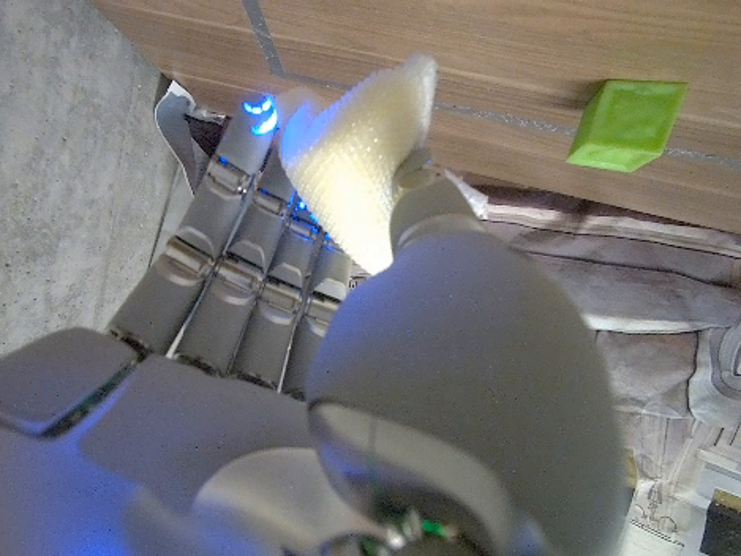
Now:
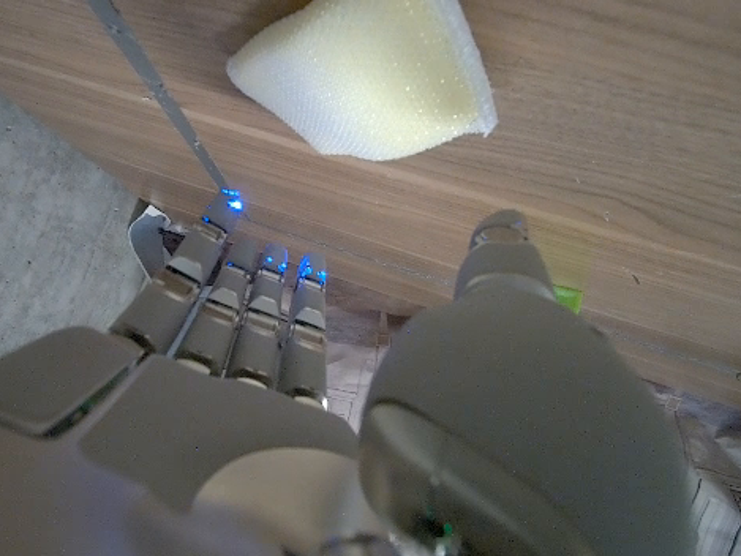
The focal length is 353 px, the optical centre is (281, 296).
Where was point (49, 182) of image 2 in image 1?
[69, 46]
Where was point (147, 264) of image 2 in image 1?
[178, 152]
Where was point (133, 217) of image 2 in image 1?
[157, 96]
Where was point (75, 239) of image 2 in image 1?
[103, 117]
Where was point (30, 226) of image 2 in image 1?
[59, 98]
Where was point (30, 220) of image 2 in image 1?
[58, 90]
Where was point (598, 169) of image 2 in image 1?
out of view
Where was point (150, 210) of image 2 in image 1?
[174, 88]
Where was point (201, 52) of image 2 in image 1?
out of view
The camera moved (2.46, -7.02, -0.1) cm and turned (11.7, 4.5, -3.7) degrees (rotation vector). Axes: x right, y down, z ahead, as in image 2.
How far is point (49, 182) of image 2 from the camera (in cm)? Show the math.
In image 1: (69, 46)
Lens distortion: small, but non-square pixels can throw off triangulation
Depth ≈ 45.5 cm
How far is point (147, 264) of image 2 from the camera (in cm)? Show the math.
In image 1: (178, 152)
Lens distortion: small, but non-square pixels can throw off triangulation
Depth ≈ 67.9 cm
